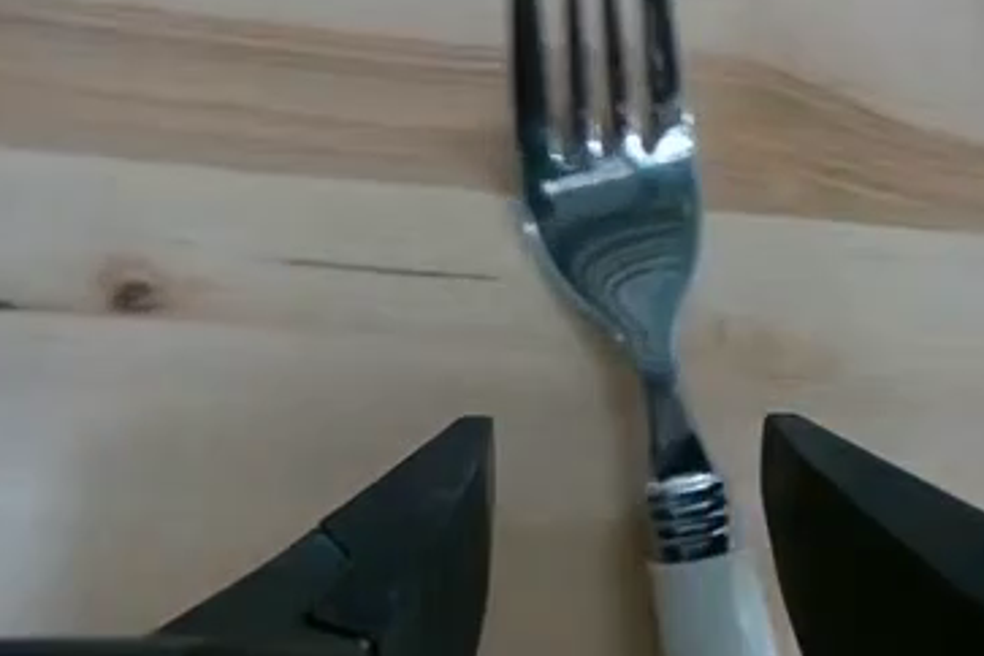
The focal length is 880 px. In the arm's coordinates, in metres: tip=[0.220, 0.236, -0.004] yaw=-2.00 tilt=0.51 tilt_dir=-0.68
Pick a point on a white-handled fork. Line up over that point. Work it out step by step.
White-handled fork: pixel (638, 299)
Where the gripper would land: (629, 457)
Offset right in the image ≈ 0.001 m
Offset up in the image ≈ 0.020 m
Image right, in the arm's axes = (cos(yaw), sin(yaw)) = (cos(-2.00), sin(-2.00)) = (-0.416, -0.909)
Image up, in the arm's axes = (-sin(yaw), cos(yaw)) = (0.909, -0.416)
Move = offset right · image right + offset up · image up = 0.001 · (-0.416, -0.909) + 0.020 · (0.909, -0.416) = (0.018, -0.009) m
Goal = tip + move = (0.220, 0.236) + (0.018, -0.009) = (0.238, 0.227) m
Length of the move = √(0.018² + (-0.009)²) = 0.02012 m
Lined up before moving (within 0.02 m)? 0.02012 ≥ 0.02, so no
